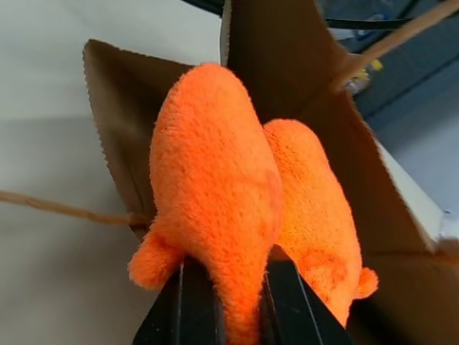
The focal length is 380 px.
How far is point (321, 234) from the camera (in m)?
0.11
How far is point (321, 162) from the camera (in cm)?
11.7
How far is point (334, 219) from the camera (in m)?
0.11
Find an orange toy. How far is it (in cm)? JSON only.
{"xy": [317, 237], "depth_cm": 10.6}
